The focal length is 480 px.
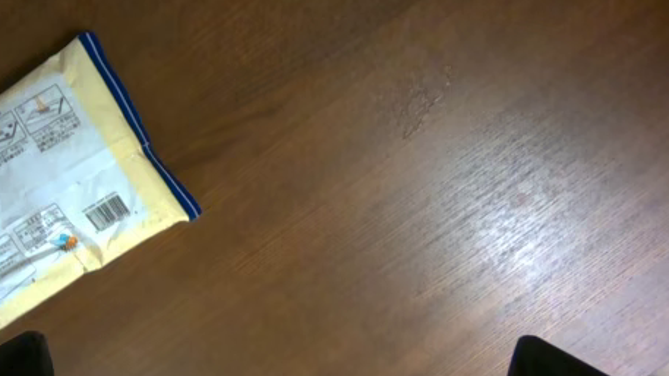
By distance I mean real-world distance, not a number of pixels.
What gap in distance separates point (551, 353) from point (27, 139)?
30.3cm

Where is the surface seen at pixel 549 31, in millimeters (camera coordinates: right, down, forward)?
(153, -113, 360)

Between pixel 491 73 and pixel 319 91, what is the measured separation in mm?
126

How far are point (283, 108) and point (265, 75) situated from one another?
0.026 meters

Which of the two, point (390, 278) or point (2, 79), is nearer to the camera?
point (2, 79)

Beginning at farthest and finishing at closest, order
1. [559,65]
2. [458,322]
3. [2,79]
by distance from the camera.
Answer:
[458,322]
[559,65]
[2,79]

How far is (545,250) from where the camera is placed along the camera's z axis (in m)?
0.397

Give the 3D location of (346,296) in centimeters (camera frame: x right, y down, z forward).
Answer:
(0.8, 8.4, 37.1)

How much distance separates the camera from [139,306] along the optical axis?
1.116ft

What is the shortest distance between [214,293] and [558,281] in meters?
0.275

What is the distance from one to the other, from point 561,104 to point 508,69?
0.050 meters

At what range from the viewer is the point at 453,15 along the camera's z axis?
1.125 feet

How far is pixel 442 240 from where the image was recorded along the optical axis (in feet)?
1.238

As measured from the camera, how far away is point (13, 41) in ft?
0.942

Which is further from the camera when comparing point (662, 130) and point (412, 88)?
point (662, 130)

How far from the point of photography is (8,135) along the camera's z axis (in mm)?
273

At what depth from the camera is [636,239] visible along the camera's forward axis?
41.0 cm

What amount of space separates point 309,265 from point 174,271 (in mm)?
100

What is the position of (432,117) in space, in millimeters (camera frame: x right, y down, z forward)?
(70, -51, 355)

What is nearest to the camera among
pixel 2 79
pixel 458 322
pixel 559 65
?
pixel 2 79

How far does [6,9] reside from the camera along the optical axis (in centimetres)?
28.3

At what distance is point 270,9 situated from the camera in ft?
1.040
